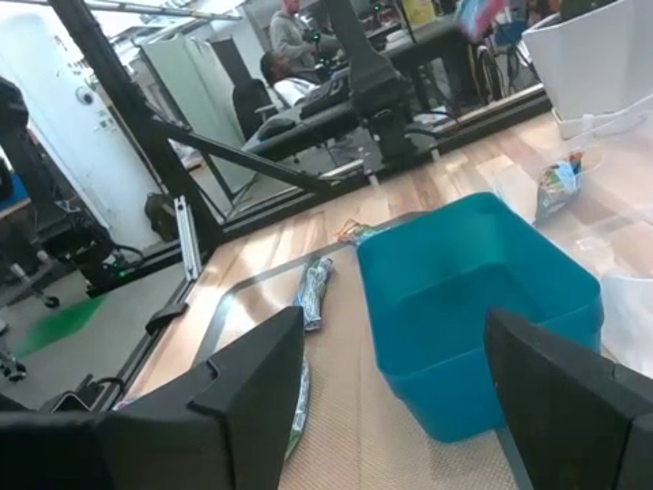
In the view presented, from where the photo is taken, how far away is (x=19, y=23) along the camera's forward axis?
9.406 feet

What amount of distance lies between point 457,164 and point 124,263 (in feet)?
2.05

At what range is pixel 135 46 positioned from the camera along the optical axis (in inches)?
131.07

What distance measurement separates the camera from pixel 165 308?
2.118 ft

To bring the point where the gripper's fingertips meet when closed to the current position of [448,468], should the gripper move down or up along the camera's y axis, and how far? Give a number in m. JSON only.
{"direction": "down", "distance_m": 0.109}

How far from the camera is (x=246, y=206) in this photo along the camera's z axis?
870 millimetres

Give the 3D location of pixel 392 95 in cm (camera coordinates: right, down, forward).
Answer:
(10.2, -23.0, 68.0)

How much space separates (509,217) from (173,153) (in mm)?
577

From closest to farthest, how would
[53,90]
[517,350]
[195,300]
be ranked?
1. [517,350]
2. [195,300]
3. [53,90]

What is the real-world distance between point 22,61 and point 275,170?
9.655 ft

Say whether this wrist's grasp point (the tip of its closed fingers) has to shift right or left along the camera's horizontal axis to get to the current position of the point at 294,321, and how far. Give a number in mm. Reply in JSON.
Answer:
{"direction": "left", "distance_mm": 24}

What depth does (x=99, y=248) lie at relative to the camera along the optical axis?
0.81m

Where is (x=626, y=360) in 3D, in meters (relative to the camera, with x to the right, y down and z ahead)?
(0.177, 0.068, 0.249)

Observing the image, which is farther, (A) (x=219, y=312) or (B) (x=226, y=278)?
(B) (x=226, y=278)

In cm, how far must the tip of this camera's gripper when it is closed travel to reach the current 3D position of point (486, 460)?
18.3

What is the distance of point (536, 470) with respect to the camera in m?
0.08

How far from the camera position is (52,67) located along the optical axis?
2.98 meters

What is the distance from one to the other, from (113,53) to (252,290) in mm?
406

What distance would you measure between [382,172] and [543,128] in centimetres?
25.0

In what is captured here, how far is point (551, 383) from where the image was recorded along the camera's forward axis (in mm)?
75

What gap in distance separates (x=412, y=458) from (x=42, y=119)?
11.050 ft

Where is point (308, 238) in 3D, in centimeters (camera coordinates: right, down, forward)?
(-2.6, -0.9, 65.6)

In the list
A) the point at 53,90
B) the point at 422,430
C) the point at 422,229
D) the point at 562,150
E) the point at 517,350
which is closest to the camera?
the point at 517,350

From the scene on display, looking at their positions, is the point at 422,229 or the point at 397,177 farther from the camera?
the point at 397,177

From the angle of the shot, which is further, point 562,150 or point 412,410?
point 562,150

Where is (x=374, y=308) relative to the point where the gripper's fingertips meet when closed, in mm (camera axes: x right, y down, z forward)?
(19, 28, 219)

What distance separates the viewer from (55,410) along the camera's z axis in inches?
15.94
